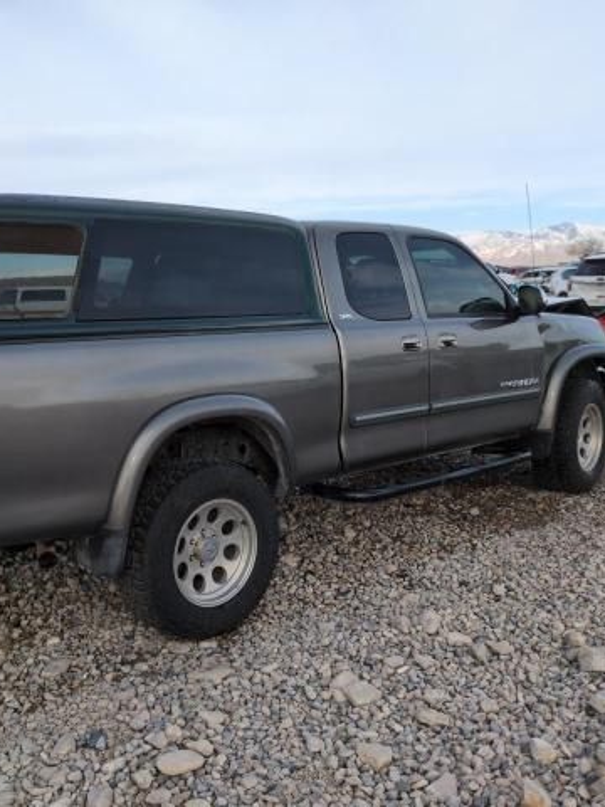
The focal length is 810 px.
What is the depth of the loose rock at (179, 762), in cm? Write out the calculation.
Edge pixels: (155, 765), (204, 758)
Actual size ≈ 16.5 cm
Apparent size = √((204 − 155)² + (765 − 758)²) = 49 px
Distance = focal length × actual size / apparent size = 810 × 16.5 / 49 = 272.8 cm
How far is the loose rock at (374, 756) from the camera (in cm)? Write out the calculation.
Edge pixels: (356, 754), (393, 754)
Actual size ≈ 12.2 cm
Apparent size = 393 − 356 = 37 px
Distance = focal length × actual size / apparent size = 810 × 12.2 / 37 = 267.1 cm
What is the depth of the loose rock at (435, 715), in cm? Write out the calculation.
Edge pixels: (415, 713), (450, 723)
Actual size ≈ 13.2 cm
Apparent size = √((450 − 415)² + (723 − 713)²) = 36 px
Distance = focal length × actual size / apparent size = 810 × 13.2 / 36 = 297.0 cm
